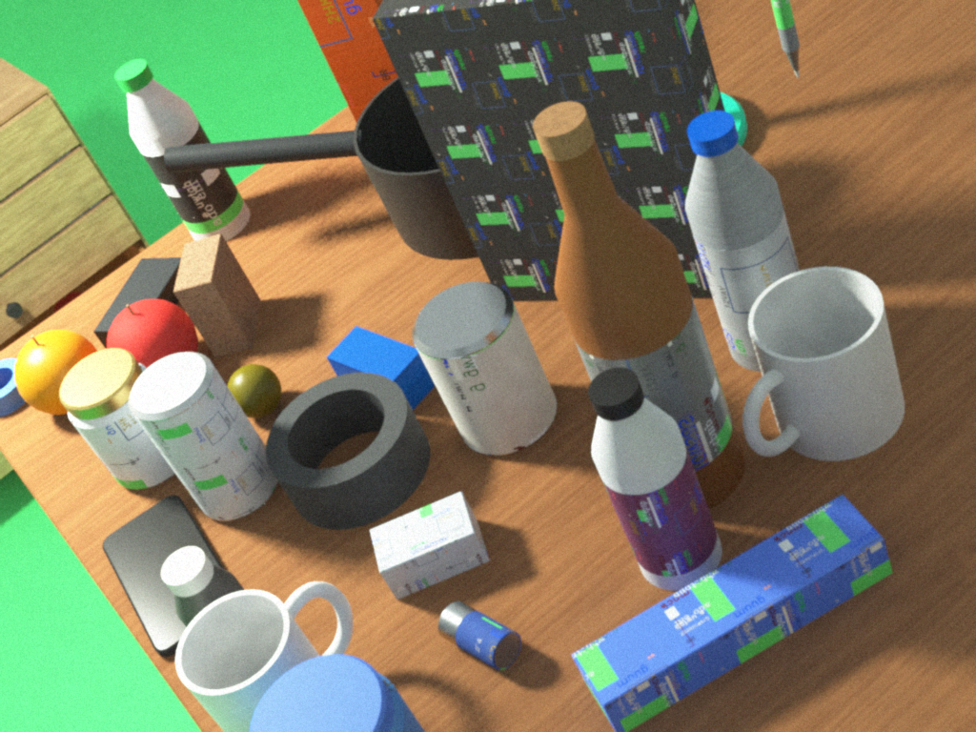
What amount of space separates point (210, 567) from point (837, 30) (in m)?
0.729

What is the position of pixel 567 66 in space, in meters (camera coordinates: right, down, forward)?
(0.053, -0.200, 1.003)

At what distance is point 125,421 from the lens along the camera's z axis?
3.719ft

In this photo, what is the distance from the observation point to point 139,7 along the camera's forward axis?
3817 mm

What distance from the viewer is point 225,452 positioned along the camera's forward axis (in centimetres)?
108.3

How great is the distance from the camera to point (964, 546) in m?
0.904

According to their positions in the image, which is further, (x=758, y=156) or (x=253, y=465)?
(x=758, y=156)

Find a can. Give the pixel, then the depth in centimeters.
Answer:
(203, 436), 106.6 centimeters

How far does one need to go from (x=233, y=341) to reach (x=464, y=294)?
0.292 meters

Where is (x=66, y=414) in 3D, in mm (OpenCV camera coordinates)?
(-361, 41, 1290)

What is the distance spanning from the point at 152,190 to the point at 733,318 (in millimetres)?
2339

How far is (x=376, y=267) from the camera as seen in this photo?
4.232ft

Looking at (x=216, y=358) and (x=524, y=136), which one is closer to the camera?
(x=524, y=136)

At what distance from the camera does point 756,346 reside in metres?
0.947

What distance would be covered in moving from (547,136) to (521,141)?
0.851 feet

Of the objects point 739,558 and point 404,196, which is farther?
point 404,196

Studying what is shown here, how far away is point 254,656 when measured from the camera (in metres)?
0.970

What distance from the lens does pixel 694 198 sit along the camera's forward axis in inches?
38.37
